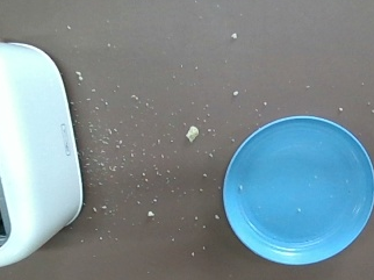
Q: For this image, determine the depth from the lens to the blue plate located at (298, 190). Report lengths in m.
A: roughly 0.580 metres
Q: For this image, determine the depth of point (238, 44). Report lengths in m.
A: roughly 0.570 metres
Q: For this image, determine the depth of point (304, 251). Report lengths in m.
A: roughly 0.582 metres
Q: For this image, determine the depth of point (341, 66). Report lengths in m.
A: roughly 0.562 metres
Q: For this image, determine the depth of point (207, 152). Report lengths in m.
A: roughly 0.590 metres
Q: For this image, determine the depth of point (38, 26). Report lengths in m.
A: roughly 0.586 metres
